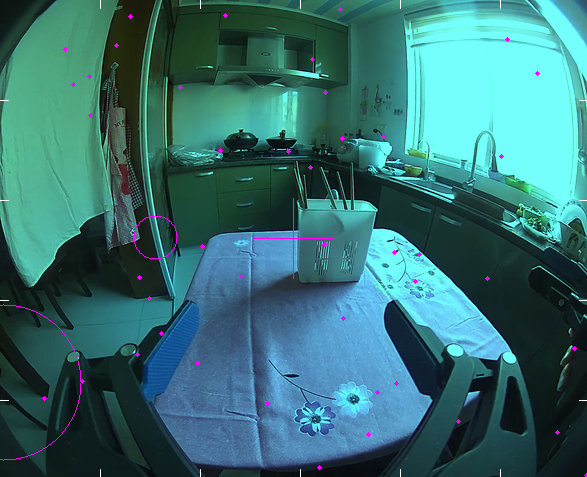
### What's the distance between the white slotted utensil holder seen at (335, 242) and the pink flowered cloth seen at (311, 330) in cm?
Around 16 centimeters.

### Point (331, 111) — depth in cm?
Around 228 centimeters.

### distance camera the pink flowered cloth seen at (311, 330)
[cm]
Around 34 centimeters.

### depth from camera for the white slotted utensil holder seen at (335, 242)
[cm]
Around 41 centimeters.

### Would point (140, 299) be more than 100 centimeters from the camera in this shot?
Yes.

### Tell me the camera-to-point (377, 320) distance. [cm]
Around 36 centimeters.

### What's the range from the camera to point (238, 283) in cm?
Around 45 centimeters.

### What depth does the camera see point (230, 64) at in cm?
Around 172 centimeters.

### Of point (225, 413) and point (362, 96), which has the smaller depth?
Point (225, 413).

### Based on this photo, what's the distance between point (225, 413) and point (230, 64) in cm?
Around 256 centimeters.

